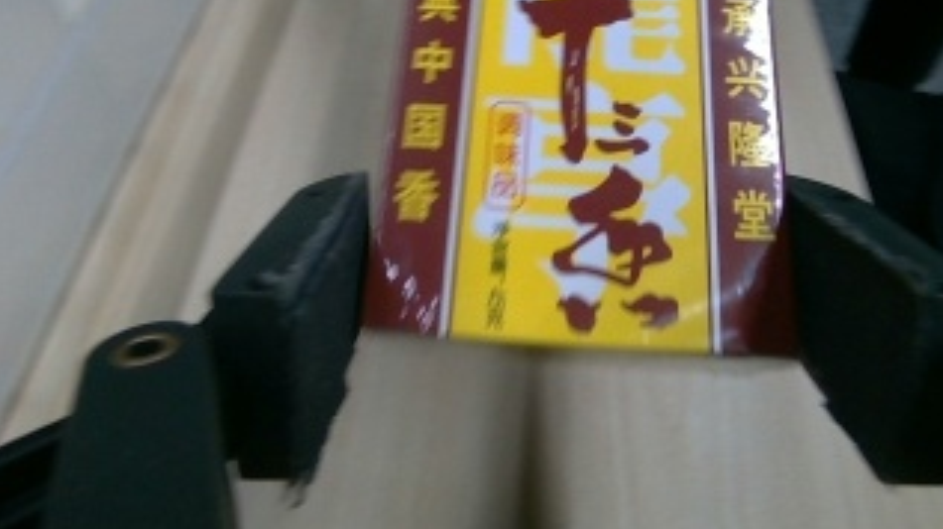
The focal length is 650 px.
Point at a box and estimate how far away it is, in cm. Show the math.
Location: (578, 218)
Endpoints: (400, 87), (774, 87)
Span in pixels = 774 − 400 = 374 px
Real span ≈ 5.2 cm
Depth = focal length × real span / span in pixels = 650 × 5.2 / 374 = 9.0 cm
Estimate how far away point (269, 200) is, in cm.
19.0
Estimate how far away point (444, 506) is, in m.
0.15
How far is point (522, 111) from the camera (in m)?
0.09
